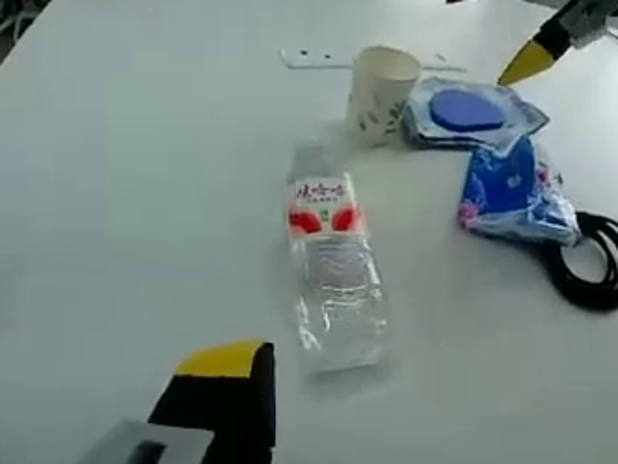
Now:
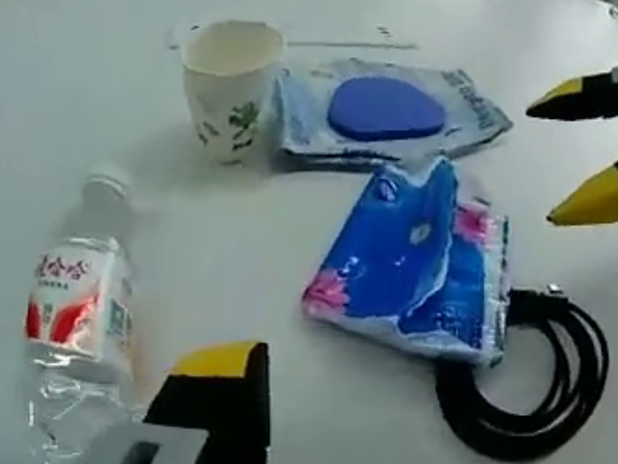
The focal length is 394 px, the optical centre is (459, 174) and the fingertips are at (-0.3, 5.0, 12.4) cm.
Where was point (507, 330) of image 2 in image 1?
[578, 228]
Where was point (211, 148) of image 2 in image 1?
[368, 132]
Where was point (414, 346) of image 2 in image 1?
[535, 229]
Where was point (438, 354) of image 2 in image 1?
[546, 236]
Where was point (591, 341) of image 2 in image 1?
out of view
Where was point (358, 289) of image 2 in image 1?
[487, 209]
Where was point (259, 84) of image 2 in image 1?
[409, 89]
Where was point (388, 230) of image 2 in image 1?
[493, 180]
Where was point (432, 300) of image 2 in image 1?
[538, 207]
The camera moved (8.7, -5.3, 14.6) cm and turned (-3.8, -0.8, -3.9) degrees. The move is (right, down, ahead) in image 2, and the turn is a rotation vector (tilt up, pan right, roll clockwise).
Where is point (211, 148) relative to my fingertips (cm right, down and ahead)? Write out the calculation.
In image 1: (368, 132)
Lens distortion: too large to triangulate
Depth: about 22.7 cm
Right of the camera: about -16.7 cm
Down from the camera: about -1.7 cm
Offset = (right, down, depth) - fingertips = (-16.7, -1.7, 22.7) - (-0.3, 5.0, 12.4) = (-16.4, -6.7, 10.3) cm
Between the fingers? no
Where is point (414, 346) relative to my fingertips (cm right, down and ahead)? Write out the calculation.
In image 1: (535, 229)
Lens distortion: too large to triangulate
Depth: about 17.9 cm
Right of the camera: about -2.2 cm
Down from the camera: about 8.4 cm
Offset = (right, down, depth) - fingertips = (-2.2, 8.4, 17.9) - (-0.3, 5.0, 12.4) = (-1.9, 3.4, 5.5) cm
Between the fingers? no
